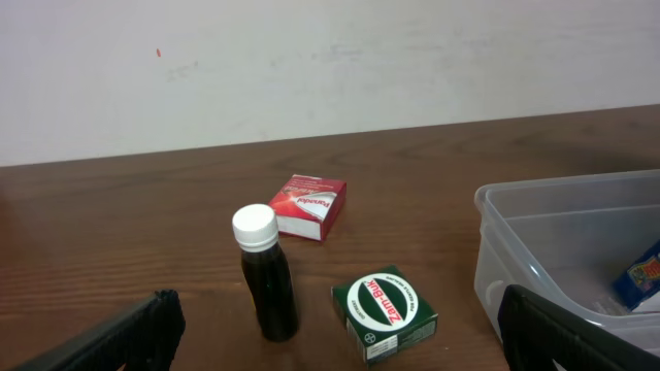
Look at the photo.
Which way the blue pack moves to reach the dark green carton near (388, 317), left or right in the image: left.
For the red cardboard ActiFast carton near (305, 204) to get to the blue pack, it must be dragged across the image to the right.
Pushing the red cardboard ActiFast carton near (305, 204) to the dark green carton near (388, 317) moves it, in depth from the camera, closer
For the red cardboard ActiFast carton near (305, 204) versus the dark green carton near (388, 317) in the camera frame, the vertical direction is up.
